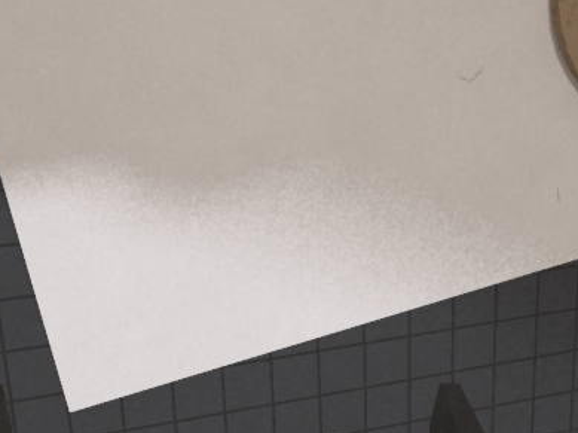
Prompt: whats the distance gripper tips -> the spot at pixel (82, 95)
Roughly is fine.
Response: about 11 cm

